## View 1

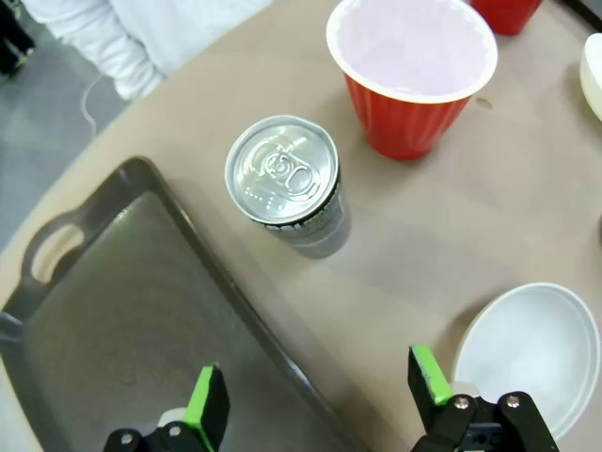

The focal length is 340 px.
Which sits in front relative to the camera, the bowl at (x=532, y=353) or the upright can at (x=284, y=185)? upright can
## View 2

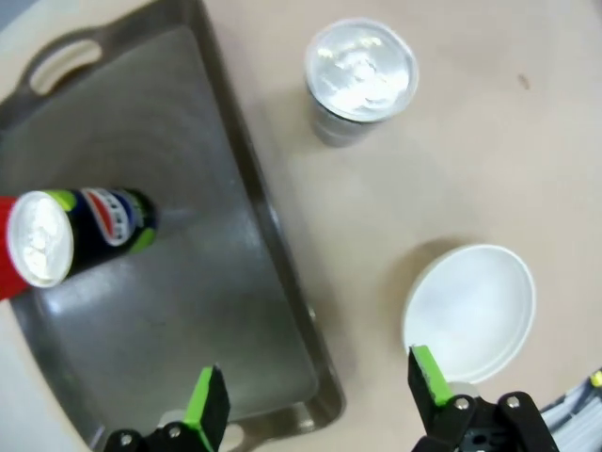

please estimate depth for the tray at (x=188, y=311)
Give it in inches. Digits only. 10.5
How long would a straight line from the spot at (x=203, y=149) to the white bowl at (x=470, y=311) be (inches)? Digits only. 10.2
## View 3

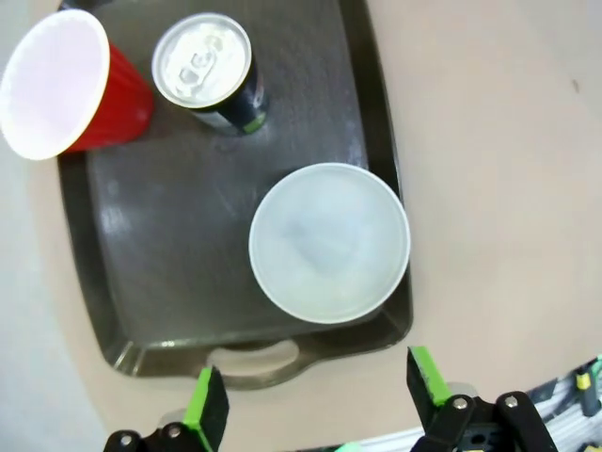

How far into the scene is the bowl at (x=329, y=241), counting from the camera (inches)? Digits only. 10.6
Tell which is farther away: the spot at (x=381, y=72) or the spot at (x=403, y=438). spot at (x=403, y=438)
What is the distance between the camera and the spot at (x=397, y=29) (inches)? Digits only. 10.2
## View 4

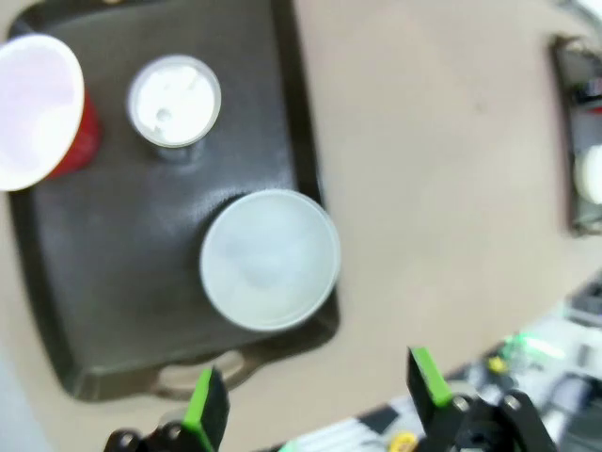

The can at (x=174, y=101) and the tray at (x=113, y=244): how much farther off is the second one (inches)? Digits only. 3.9
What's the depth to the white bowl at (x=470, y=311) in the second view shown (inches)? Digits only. 10.5
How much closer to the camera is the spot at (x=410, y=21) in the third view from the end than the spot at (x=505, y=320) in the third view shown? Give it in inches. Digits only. 2.5
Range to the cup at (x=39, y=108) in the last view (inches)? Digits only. 6.0
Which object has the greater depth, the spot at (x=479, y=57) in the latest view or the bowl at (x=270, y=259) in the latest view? spot at (x=479, y=57) in the latest view
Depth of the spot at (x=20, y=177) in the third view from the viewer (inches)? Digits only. 10.5
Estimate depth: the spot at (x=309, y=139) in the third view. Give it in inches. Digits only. 10.6
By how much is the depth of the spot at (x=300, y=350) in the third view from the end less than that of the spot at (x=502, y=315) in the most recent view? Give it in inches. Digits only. 7.3
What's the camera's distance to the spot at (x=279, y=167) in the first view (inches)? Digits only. 5.7
